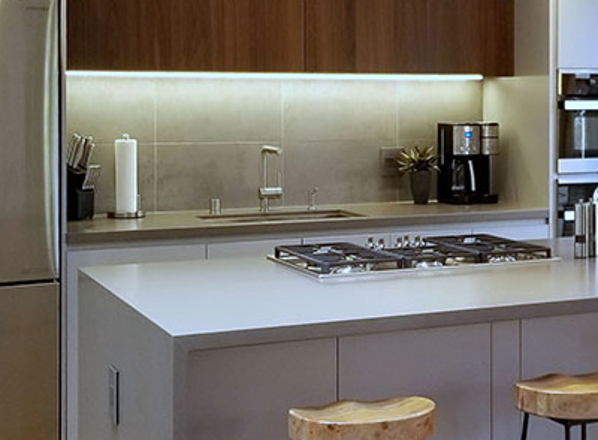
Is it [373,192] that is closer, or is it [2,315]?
[2,315]

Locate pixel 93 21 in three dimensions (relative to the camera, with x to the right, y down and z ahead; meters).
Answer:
(-0.84, -0.82, 5.22)

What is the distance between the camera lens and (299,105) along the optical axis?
19.3 feet

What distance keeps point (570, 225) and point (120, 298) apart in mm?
2888

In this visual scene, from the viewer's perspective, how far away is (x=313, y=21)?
5.57 m

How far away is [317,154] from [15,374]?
191 cm

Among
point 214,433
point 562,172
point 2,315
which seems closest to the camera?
point 214,433

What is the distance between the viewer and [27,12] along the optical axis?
4.66 metres

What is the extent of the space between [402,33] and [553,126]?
2.73ft

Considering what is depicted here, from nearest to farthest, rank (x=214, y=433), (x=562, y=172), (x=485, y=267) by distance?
(x=214, y=433), (x=485, y=267), (x=562, y=172)

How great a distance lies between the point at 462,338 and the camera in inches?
129

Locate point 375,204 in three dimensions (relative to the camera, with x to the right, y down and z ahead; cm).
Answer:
(38, -8, 606)

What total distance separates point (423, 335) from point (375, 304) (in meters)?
0.24

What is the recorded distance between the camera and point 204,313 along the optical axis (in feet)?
9.68

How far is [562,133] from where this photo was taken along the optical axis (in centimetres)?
567

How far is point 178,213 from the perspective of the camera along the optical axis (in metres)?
5.68

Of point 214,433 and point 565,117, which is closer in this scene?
point 214,433

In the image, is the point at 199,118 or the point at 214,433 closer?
the point at 214,433

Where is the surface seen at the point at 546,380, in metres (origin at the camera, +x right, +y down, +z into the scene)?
(0.63, 0.41, 3.05)

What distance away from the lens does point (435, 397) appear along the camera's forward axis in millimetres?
3239

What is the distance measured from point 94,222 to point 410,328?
260 cm

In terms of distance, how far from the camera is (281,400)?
3087mm

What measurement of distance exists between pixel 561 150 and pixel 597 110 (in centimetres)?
26
